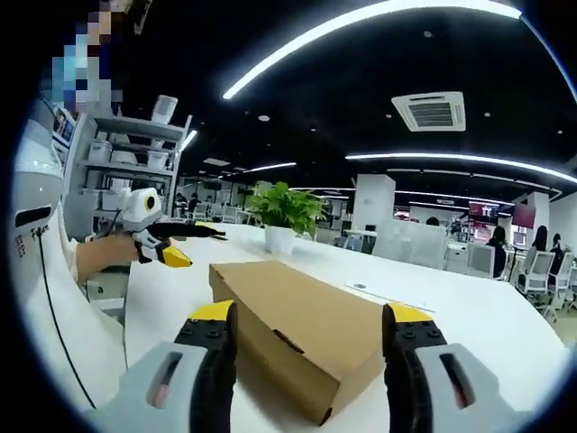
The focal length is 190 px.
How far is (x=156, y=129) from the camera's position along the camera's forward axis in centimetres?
154.9

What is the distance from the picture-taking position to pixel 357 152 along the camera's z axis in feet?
13.076

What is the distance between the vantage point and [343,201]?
18.139 feet

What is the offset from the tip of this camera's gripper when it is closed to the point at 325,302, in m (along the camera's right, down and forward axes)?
(0.019, 0.055, 0.106)

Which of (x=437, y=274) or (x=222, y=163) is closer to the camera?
(x=437, y=274)

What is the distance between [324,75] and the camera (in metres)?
1.793

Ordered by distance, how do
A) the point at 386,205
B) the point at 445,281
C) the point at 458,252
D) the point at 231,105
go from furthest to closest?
the point at 386,205, the point at 231,105, the point at 458,252, the point at 445,281

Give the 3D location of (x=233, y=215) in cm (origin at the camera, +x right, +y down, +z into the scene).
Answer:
(-195.8, -12.5, 514.5)

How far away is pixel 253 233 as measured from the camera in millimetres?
1442

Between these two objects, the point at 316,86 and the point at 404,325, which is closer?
the point at 404,325

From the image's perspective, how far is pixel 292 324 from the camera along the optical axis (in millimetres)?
172

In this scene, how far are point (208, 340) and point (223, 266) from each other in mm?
273

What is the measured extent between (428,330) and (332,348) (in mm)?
101

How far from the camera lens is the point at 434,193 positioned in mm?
4671

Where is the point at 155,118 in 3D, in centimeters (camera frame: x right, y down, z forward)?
(-174.3, -119.3, 148.6)

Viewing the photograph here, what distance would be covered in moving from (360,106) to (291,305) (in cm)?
284.7

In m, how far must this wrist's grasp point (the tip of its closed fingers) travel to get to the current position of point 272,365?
0.119

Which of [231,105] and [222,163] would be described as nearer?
[231,105]

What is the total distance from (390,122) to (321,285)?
303.4 centimetres

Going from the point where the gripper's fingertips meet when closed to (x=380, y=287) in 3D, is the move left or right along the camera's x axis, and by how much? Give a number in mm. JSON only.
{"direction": "right", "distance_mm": 244}

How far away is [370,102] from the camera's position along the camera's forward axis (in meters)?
2.139

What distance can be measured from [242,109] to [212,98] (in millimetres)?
600

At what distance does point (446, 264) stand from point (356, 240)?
2.130 meters

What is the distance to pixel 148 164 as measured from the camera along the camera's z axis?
5.452 feet

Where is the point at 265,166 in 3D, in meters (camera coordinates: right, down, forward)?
(-1.114, -1.581, 5.428)

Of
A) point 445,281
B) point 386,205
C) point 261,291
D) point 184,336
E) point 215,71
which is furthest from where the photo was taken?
point 386,205

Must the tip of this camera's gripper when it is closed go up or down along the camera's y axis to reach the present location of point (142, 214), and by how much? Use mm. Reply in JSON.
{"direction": "up", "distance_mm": 65}
